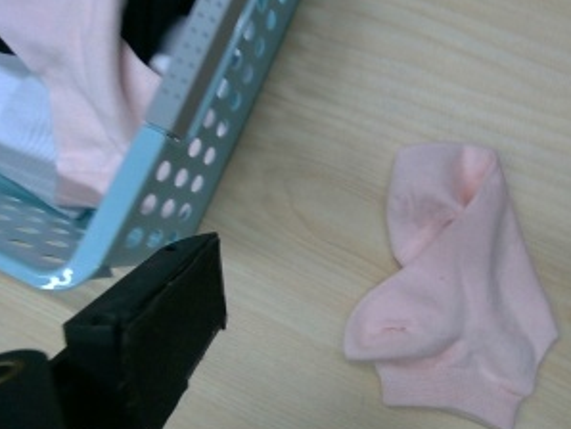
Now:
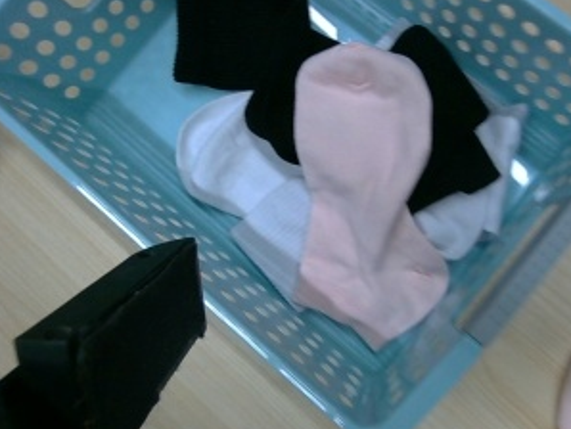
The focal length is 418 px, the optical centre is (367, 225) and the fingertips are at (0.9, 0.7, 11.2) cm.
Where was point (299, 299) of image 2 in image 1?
[64, 201]
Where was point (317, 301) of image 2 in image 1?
[83, 197]
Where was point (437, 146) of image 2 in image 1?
out of view
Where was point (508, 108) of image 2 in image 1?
out of view
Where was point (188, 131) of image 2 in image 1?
out of view
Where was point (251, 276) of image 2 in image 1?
[2, 190]
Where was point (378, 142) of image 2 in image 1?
out of view
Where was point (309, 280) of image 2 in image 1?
[68, 176]
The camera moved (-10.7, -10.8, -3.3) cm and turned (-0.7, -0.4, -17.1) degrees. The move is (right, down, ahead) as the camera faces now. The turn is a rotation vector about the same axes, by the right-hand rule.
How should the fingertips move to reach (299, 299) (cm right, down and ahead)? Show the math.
Match in image 1: (64, 201)
Lens distortion: small
Corrected for the turn = (64, 201) rotated by (0.7, 0.4, 17.1) degrees = (89, 109)
Parallax in x = 89 - 299 = -210 px
Pixels from centre = 89 - 367 = -278 px
Depth = (focal length * move right - pixels from centre * move ahead) / parallax = (418 * (-10.7) - (-278) * (-3.3)) / (-210) = (-4472.6 - 917.4) / (-210) = -5390 / (-210) = 25.7 cm
Right of the camera = (x - centre x) * depth / focal length = (299 - 367) * 25.7 / 418 = -4.2 cm
Down from the camera = (y - centre y) * depth / focal length = (299 - 225) * 25.7 / 418 = 4.5 cm
Offset = (right, down, depth) - fingertips = (-4.2, 4.5, 25.7) - (0.9, 0.7, 11.2) = (-5.1, 3.8, 14.5) cm
Would closing now pinch that exact spot? no
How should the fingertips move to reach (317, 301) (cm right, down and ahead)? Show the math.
Match in image 1: (83, 197)
Lens distortion: small
Corrected for the turn = (83, 197) rotated by (0.7, 0.4, 17.1) degrees = (108, 110)
Parallax in x = 108 - 317 = -209 px
Pixels from centre = 108 - 367 = -259 px
Depth = (focal length * move right - pixels from centre * move ahead) / parallax = (418 * (-10.7) - (-259) * (-3.3)) / (-209) = (-4472.6 - 854.7) / (-209) = -5327.3 / (-209) = 25.5 cm
Right of the camera = (x - centre x) * depth / focal length = (317 - 367) * 25.5 / 418 = -3.1 cm
Down from the camera = (y - centre y) * depth / focal length = (301 - 225) * 25.5 / 418 = 4.6 cm
Offset = (right, down, depth) - fingertips = (-3.1, 4.6, 25.5) - (0.9, 0.7, 11.2) = (-4.0, 3.9, 14.3) cm
Would closing now pinch that exact spot? no
